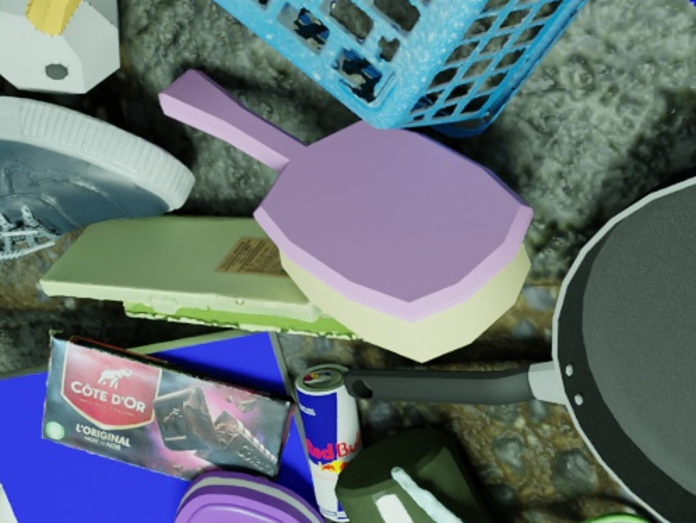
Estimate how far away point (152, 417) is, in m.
0.77
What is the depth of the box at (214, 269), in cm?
72.1
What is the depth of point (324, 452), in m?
0.74
